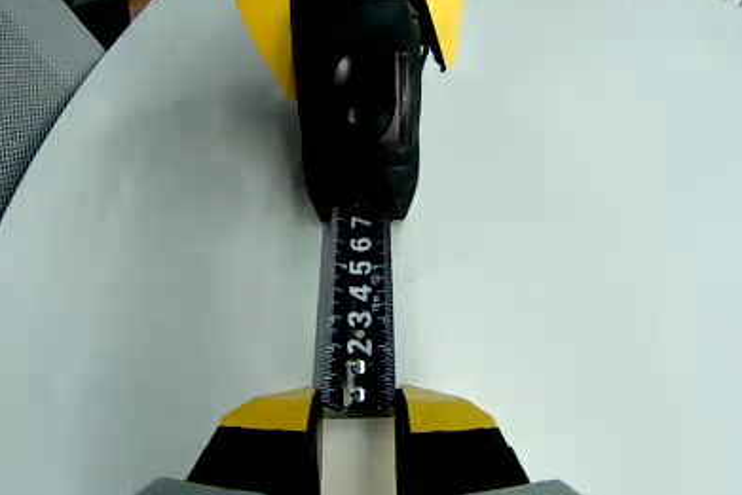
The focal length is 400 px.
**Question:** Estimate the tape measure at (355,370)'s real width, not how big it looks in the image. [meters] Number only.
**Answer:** 0.02

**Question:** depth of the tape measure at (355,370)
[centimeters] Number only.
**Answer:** 11

